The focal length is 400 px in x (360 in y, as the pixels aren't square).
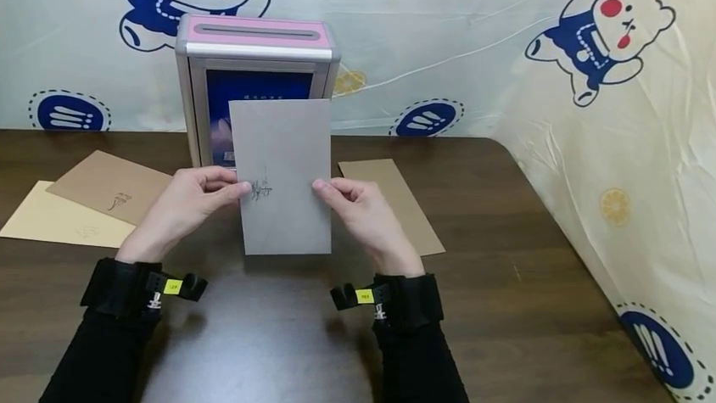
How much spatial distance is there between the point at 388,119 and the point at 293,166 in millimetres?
362

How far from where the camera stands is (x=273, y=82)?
51.0cm

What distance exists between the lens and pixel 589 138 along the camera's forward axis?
0.657 meters

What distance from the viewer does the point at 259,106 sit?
0.413 metres

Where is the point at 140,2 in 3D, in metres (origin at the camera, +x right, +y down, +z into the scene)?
(-0.286, -0.291, 0.468)

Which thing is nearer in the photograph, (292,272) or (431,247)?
(292,272)

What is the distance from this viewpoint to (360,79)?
65.7 cm

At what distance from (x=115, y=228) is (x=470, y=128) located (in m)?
0.683

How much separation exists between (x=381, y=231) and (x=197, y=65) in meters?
0.305

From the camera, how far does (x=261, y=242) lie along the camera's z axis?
1.629 ft

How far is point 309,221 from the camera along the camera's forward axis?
493 mm

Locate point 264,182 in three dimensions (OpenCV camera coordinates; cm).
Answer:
(-11.1, -2.5, 46.4)

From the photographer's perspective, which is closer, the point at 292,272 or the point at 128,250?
the point at 128,250

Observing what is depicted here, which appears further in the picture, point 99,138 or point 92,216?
point 99,138

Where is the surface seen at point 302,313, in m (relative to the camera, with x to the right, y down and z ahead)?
(-0.075, 0.165, 0.538)

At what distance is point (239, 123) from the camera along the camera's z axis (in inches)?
16.49

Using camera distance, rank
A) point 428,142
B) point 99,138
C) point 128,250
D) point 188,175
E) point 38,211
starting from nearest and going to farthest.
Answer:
point 128,250 → point 188,175 → point 38,211 → point 99,138 → point 428,142

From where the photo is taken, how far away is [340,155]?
2.504 feet

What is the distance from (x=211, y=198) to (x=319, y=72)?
0.222 m

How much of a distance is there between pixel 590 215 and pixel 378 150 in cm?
36.9

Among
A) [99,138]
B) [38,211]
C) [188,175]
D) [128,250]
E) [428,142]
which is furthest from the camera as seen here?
[428,142]

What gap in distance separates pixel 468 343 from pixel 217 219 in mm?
391

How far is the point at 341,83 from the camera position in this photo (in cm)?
65.2
